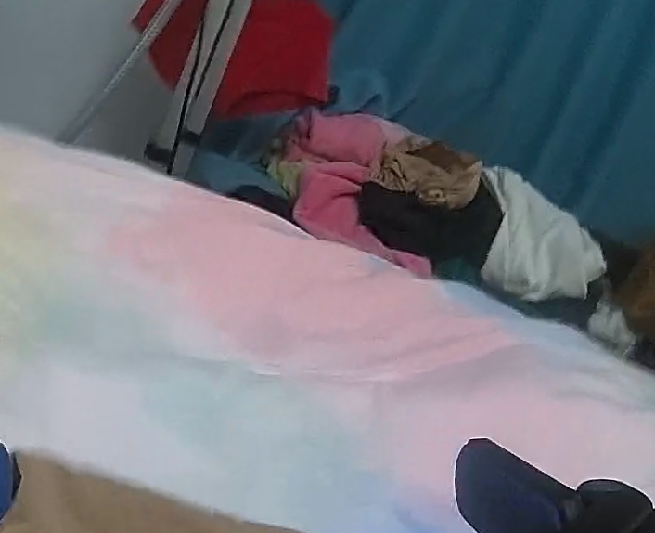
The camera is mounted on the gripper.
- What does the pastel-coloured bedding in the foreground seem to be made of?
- It seems to be made of soft fabric.
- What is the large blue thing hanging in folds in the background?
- A curtain
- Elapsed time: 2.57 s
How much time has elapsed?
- The elapsed time is 2.57 seconds.
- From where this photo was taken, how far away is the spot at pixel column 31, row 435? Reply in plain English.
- 0.28 meters, roughly.
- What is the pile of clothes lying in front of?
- The pile of clothes is in front of a blue curtain.
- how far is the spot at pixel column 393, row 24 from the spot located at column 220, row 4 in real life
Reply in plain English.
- About 0.66 meters.
